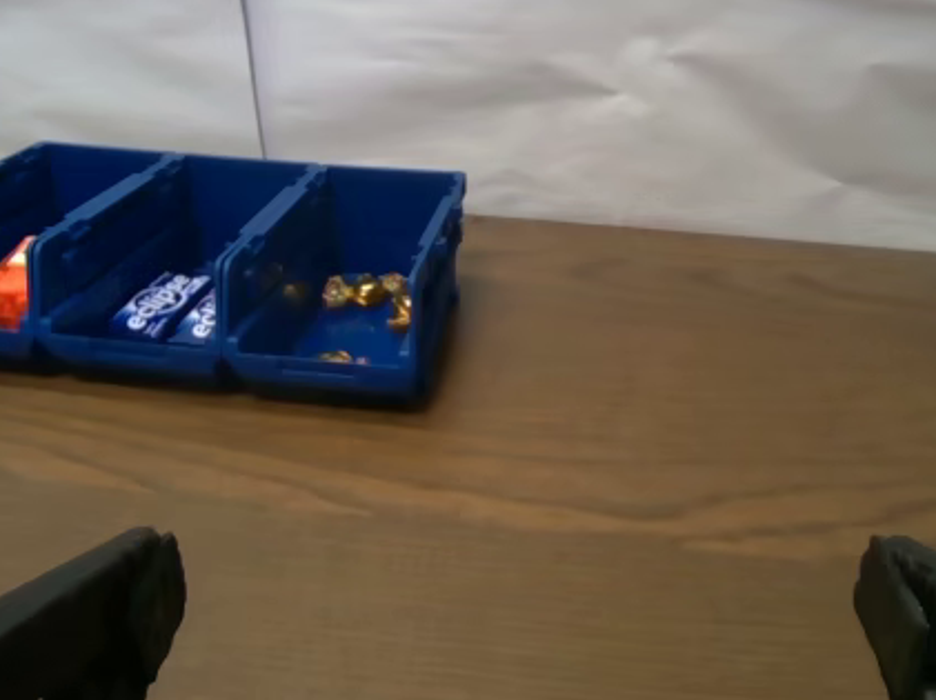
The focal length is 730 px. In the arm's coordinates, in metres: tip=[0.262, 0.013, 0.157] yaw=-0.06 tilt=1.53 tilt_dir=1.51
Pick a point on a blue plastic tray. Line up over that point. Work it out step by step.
Blue plastic tray: at (134, 216)
Going straight down, the gripper lands: below the image
Error right in the image ≈ -0.237 m
Error up in the image ≈ 0.327 m
Image right, in the arm's axes = (cos(yaw), sin(yaw)) = (cos(-0.06), sin(-0.06)) = (0.998, -0.060)
Image up, in the arm's axes = (-sin(yaw), cos(yaw)) = (0.060, 0.998)
Move = error right × image right + error up × image up = -0.237 × (0.998, -0.060) + 0.327 × (0.060, 0.998) = (-0.217, 0.341) m
Target = tip + move = (0.262, 0.013) + (-0.217, 0.341) = (0.045, 0.354) m
Length of the move = √((-0.217)² + 0.341²) = 0.404 m
Lined up before moving (within 0.02 m)? 0.404 ≥ 0.02, so no
